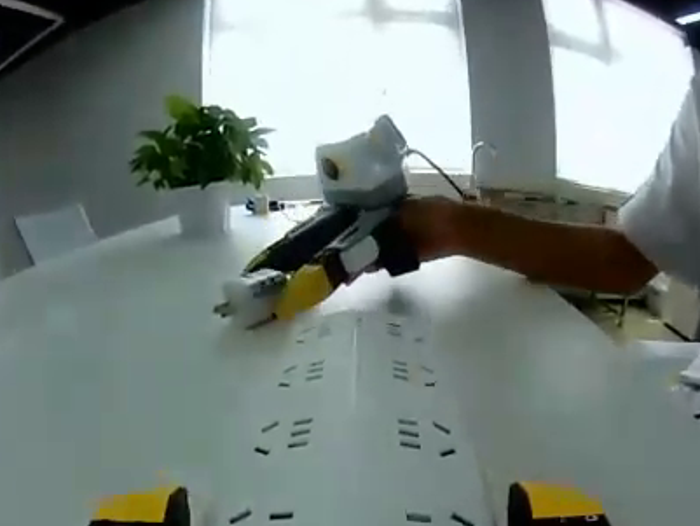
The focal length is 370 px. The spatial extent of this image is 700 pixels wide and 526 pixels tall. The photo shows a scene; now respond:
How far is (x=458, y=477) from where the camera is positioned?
102 millimetres

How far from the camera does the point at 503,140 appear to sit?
7.110 ft

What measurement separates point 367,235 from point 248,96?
2.330m

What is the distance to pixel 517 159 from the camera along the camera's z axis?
2188 millimetres

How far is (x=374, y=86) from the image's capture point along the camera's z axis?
7.245 feet

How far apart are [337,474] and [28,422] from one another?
21.3 centimetres

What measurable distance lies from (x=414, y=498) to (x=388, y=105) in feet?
7.943

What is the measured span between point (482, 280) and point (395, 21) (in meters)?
2.350

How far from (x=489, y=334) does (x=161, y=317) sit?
29.6 centimetres

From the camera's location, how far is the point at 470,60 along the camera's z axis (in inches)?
80.91

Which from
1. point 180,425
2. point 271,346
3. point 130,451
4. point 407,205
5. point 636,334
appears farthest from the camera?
point 636,334

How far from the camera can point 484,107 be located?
212.8 centimetres

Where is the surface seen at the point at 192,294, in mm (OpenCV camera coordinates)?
(-178, 32, 391)

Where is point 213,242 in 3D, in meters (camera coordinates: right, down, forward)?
(-0.280, -0.049, 0.730)

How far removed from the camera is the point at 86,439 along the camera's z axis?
0.482 ft

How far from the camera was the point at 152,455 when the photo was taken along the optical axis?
143 millimetres

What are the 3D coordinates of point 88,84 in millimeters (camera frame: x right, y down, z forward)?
(-1961, -1476, 2072)

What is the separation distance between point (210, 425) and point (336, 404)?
3.05 inches

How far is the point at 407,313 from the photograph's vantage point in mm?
310

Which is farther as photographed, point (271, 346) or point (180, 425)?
point (271, 346)

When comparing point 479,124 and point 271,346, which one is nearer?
point 271,346

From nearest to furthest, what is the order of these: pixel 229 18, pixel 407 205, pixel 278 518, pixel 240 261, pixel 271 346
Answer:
pixel 278 518 → pixel 271 346 → pixel 407 205 → pixel 240 261 → pixel 229 18
